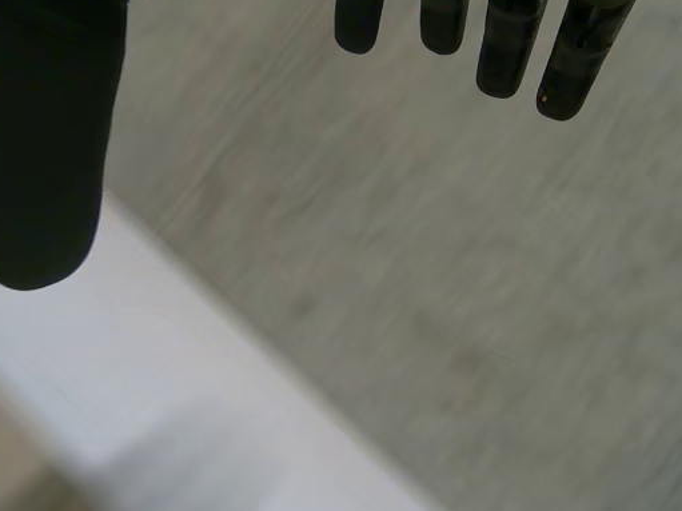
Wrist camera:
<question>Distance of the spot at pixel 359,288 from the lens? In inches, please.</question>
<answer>Looks like 24.6 in.</answer>
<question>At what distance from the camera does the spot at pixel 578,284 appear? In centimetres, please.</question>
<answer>Maybe 57.4 cm.</answer>
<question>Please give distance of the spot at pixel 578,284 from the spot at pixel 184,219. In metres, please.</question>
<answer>Just about 0.472 m.</answer>
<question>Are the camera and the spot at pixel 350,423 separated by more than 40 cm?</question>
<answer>yes</answer>
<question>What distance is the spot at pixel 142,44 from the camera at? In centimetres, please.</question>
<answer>It's about 65.7 cm away.</answer>
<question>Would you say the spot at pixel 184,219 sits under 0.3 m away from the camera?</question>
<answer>no</answer>
